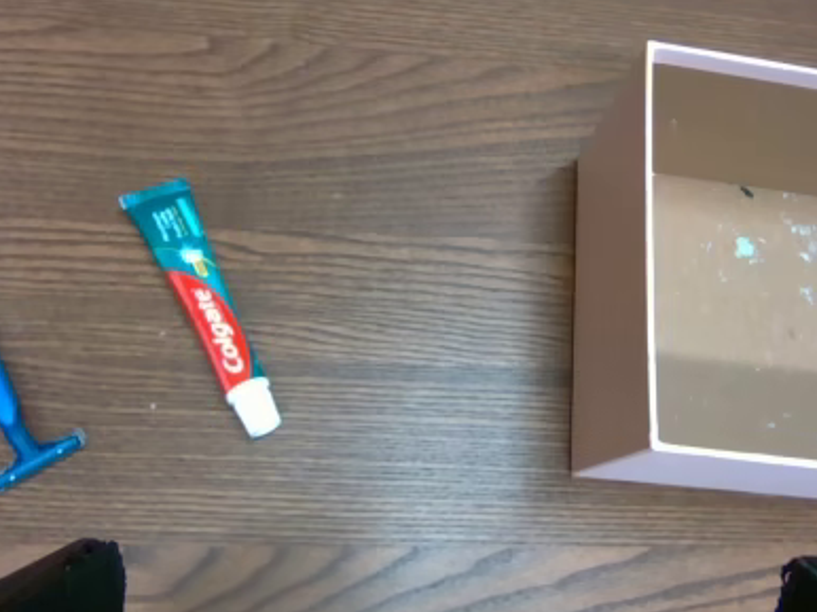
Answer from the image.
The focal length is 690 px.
- Work out how far left or right the blue razor is from the claw. Report lengths in meters. A rough figure will do. Leave out the unit. Positive means right.
= -0.18
- Work out how far left or right the toothpaste tube at (x=159, y=208) is from the claw. Report lengths in meters. A rough figure will do. Leave out the unit. Count right as positive.
= -0.15
- How far past the fingertips, in the pointing direction, is the toothpaste tube at (x=159, y=208) (meters)? A rough figure will do. Leave out the unit.
= 0.27
- Along the approach direction, how far must the gripper still advance to reach the blue razor (meters)? A rough figure will do. Leave out the unit.
= 0.18
